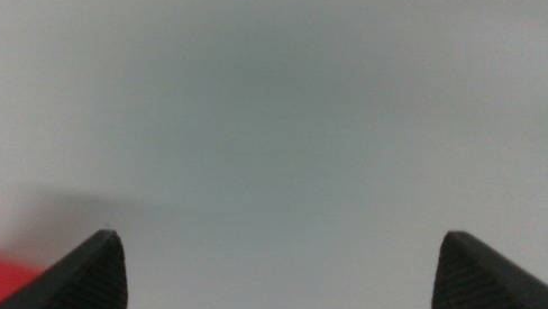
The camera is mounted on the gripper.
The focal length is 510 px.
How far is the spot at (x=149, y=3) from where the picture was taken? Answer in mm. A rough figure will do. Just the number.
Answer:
364
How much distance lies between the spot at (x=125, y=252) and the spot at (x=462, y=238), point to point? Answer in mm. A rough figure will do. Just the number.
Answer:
263
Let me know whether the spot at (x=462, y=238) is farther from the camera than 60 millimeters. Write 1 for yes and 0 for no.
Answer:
1
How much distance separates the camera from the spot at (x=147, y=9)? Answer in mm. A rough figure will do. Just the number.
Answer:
363
